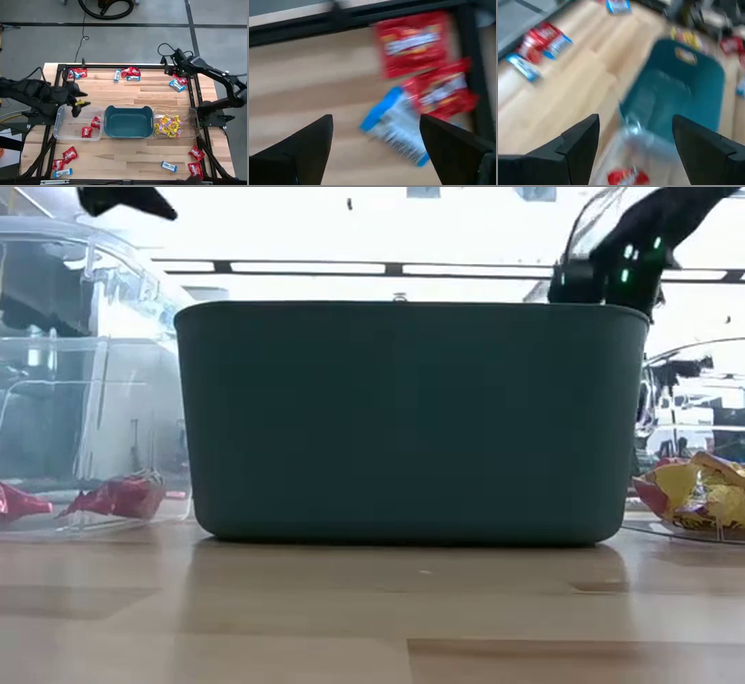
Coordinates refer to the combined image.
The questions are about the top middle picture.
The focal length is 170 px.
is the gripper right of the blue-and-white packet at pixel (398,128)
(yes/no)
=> no
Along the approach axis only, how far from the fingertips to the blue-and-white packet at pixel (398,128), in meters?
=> About 0.083 m along the axis.
